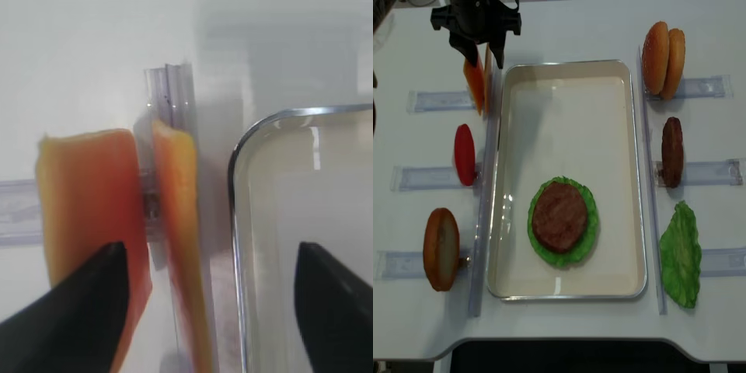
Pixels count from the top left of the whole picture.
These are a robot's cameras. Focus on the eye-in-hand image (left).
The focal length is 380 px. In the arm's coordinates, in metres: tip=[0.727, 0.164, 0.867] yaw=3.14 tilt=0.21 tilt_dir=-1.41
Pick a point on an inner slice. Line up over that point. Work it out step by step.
Inner slice: pixel (180, 234)
Going straight down, the gripper lands at: (211, 257)
Error right in the picture ≈ -0.008 m
Error up in the picture ≈ 0.013 m
Picture right, in the arm's axes = (cos(yaw), sin(yaw)) = (cos(3.14), sin(3.14)) = (-1.000, 0.002)
Picture up, in the arm's axes = (-sin(yaw), cos(yaw)) = (-0.002, -1.000)
Move = error right × picture right + error up × picture up = -0.008 × (-1.000, 0.002) + 0.013 × (-0.002, -1.000) = (0.008, -0.013) m
Target = tip + move = (0.727, 0.164) + (0.008, -0.013) = (0.735, 0.151) m
Length of the move = √(0.008² + (-0.013)²) = 0.015 m
Lined up to begin with (within 0.02 m)? 0.015 < 0.02, so yes
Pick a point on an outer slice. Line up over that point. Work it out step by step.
Outer slice: pixel (87, 202)
Going straight down, the gripper lands at: (211, 257)
Error right in the picture ≈ -0.037 m
Error up in the picture ≈ 0.020 m
Picture right, in the arm's axes = (cos(yaw), sin(yaw)) = (cos(3.14), sin(3.14)) = (-1.000, 0.002)
Picture up, in the arm's axes = (-sin(yaw), cos(yaw)) = (-0.002, -1.000)
Move = error right × picture right + error up × picture up = -0.037 × (-1.000, 0.002) + 0.020 × (-0.002, -1.000) = (0.037, -0.020) m
Target = tip + move = (0.727, 0.164) + (0.037, -0.020) = (0.764, 0.144) m
Length of the move = √(0.037² + (-0.020)²) = 0.042 m
Lined up to begin with (within 0.02 m)? 0.042 ≥ 0.02, so no
